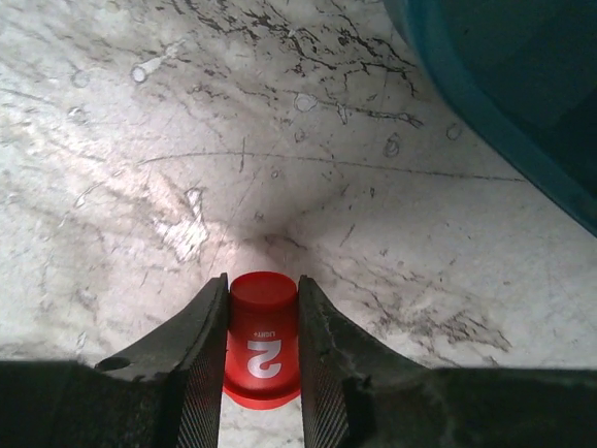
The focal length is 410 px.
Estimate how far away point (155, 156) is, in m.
0.150
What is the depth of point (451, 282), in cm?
17.9
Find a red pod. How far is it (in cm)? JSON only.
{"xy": [261, 381], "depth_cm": 13.4}
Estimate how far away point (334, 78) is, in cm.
13.6
